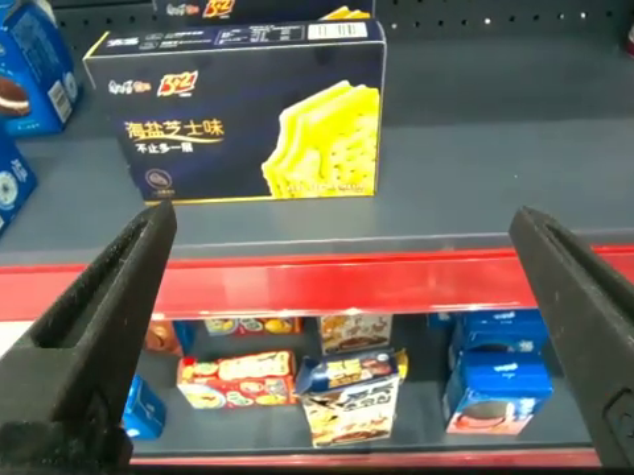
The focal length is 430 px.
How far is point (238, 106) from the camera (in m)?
0.248
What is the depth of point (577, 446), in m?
0.563
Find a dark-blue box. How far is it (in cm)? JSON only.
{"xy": [243, 104], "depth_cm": 24.7}
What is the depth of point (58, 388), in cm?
6.8
